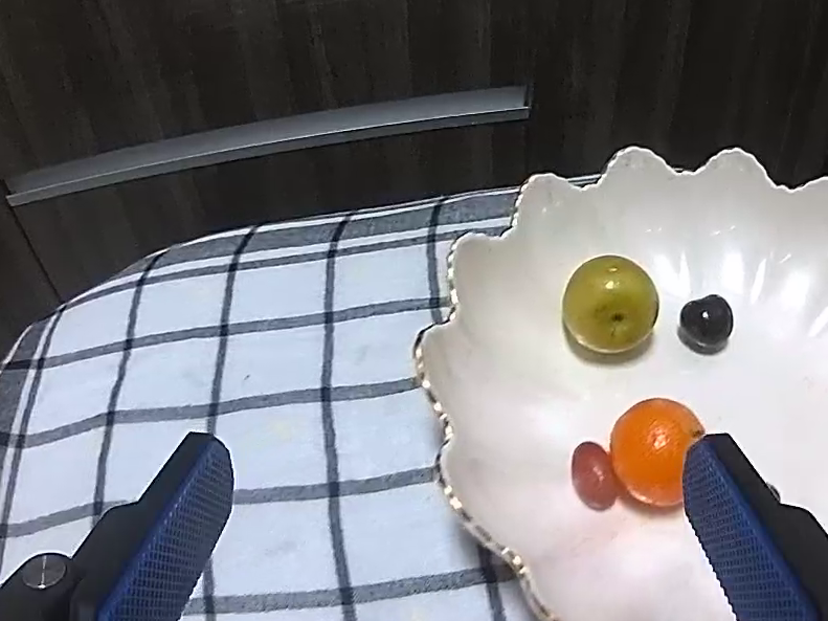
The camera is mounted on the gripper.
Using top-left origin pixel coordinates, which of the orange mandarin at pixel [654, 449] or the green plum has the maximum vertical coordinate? the orange mandarin
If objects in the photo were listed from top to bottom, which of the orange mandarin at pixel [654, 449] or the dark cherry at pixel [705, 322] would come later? the orange mandarin
